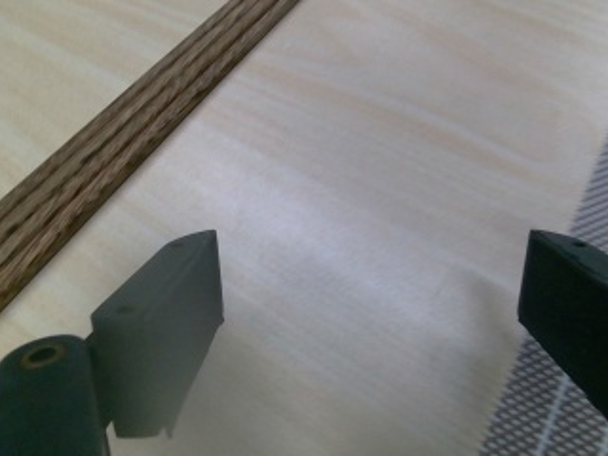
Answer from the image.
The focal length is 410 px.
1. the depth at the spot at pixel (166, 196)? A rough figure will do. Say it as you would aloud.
thirteen centimetres
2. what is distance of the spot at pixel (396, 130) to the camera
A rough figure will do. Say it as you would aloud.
fourteen centimetres
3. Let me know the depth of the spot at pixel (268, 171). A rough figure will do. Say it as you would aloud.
thirteen centimetres
